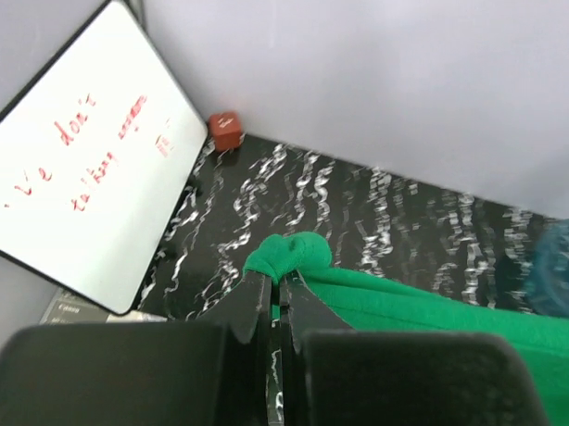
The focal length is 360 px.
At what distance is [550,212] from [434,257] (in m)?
0.36

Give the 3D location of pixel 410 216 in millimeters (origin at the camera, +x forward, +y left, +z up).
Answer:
(790, -275, -7)

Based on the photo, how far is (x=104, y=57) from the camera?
0.52 metres

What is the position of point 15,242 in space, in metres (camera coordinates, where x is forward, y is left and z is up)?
(0.409, 0.309, -0.033)

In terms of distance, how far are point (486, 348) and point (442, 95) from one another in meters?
0.70

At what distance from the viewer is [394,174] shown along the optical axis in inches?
33.22

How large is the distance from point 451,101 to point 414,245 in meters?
0.29

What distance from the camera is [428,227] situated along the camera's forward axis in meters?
0.79

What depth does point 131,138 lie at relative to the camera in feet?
1.87

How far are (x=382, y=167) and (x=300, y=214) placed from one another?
241 mm

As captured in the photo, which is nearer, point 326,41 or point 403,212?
point 326,41

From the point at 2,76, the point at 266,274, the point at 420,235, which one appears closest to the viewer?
the point at 266,274

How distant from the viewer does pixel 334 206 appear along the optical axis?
0.76 m

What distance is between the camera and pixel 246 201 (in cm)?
72.8

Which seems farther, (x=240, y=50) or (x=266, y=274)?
(x=240, y=50)

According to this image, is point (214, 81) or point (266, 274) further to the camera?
point (214, 81)

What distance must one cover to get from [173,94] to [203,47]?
10.1cm

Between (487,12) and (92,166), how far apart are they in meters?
0.61

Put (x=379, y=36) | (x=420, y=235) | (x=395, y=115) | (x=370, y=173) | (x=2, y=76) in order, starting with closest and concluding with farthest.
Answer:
(x=2, y=76) → (x=379, y=36) → (x=395, y=115) → (x=420, y=235) → (x=370, y=173)

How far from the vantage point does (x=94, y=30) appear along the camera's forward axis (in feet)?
1.67

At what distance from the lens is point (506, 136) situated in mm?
696

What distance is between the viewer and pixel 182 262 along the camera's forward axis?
2.094 ft

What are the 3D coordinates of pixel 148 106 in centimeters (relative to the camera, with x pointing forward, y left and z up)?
(60.7, 22.9, 18.1)
